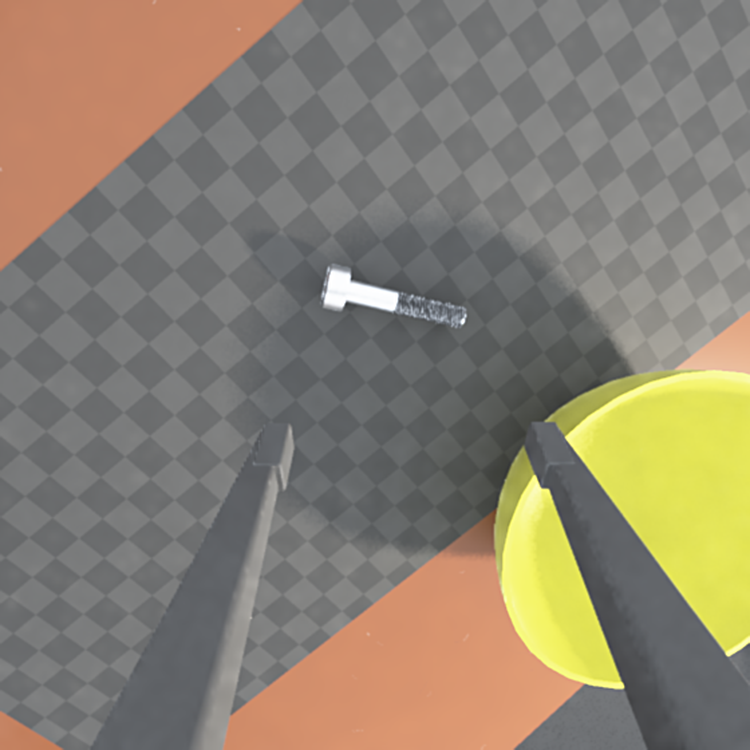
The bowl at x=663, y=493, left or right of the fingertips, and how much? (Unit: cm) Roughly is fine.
18 cm right

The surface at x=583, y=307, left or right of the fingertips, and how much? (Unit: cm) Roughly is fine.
11 cm right

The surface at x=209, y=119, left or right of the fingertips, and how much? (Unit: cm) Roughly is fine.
9 cm left

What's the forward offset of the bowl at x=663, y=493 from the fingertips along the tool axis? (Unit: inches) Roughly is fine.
4 in

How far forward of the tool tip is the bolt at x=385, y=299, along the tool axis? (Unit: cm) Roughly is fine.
11 cm

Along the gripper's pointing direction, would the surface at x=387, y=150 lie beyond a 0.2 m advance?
no

